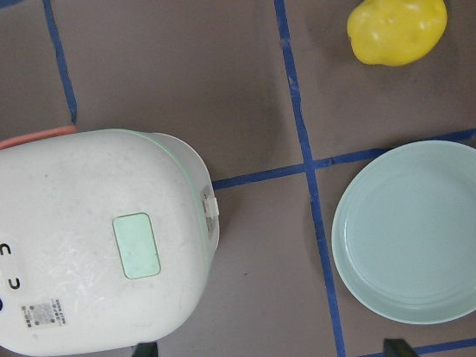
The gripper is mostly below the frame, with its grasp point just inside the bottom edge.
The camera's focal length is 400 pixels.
Operator: From the end effector's own viewpoint, up or down to point at the green button?
Robot: Up
Operator: What's the horizontal offset of the green plate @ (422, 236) from the tool tip in this view? Measure in m.
Robot: 0.190 meters to the right
Operator: Tool tip moves 0.09 meters along its heading. Still short of the green button afterwards? Reply YES or NO.
Robot: YES
Operator: What is the distance between the camera and the green plate? Measure in m.
Robot: 0.445 meters
Operator: Left or right of the claw is the green button?
Robot: Left
